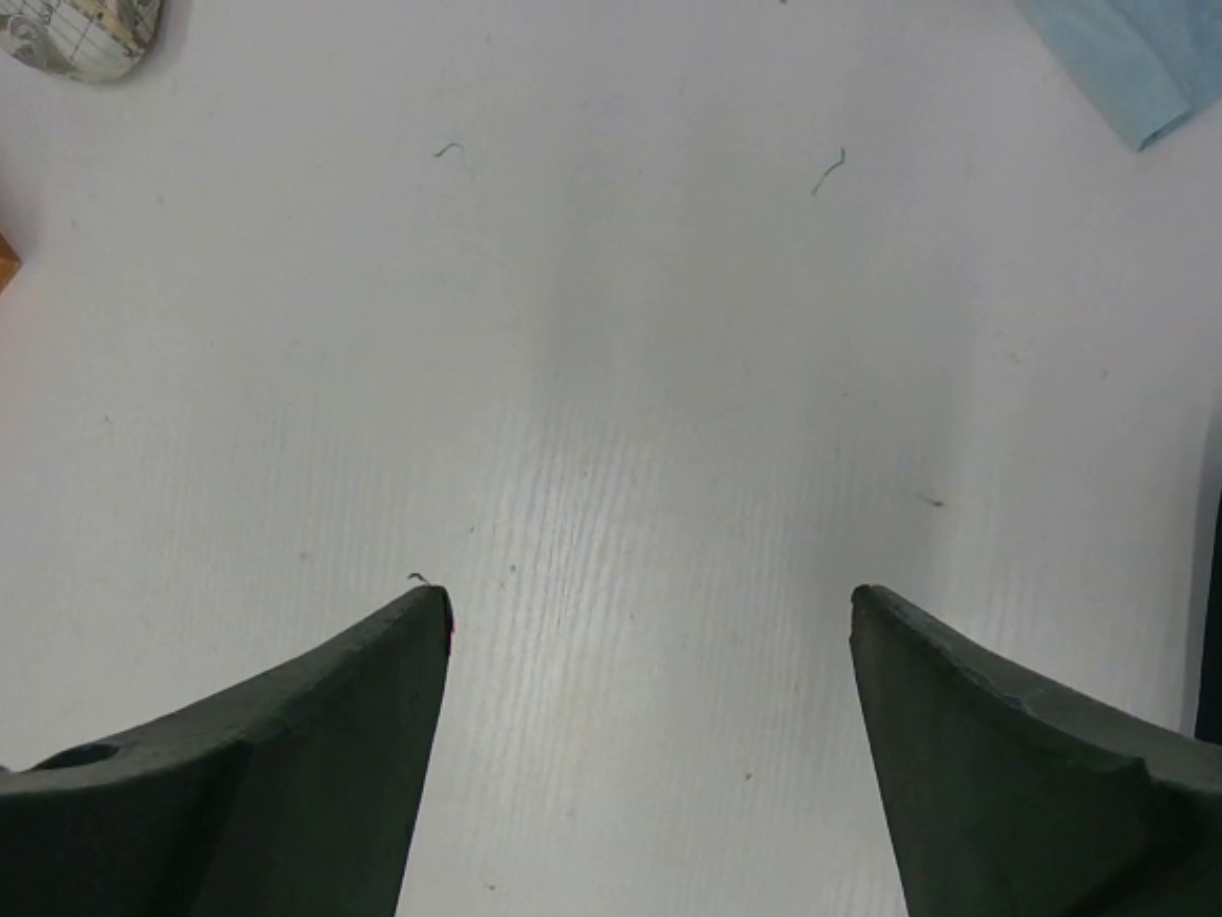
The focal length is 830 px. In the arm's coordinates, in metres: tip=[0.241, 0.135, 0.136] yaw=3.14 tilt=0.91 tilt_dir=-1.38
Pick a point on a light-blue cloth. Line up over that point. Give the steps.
Light-blue cloth: at (1153, 62)
Spot straight below the gripper: (742, 558)
Offset right in the image: about 0.120 m
Offset up in the image: about 0.143 m
Image right, in the arm's axes = (cos(yaw), sin(yaw)) = (cos(3.14), sin(3.14)) = (-1.000, 0.002)
Image up, in the arm's axes = (-sin(yaw), cos(yaw)) = (-0.002, -1.000)
Move = offset right * image right + offset up * image up = 0.120 * (-1.000, 0.002) + 0.143 * (-0.002, -1.000) = (-0.120, -0.143) m
Target = tip + move = (0.241, 0.135) + (-0.120, -0.143) = (0.121, -0.008) m
Length of the move = sqrt((-0.120)^2 + (-0.143)^2) = 0.187 m
Lined up before the move (within 0.02 m)? 0.187 >= 0.02, so no
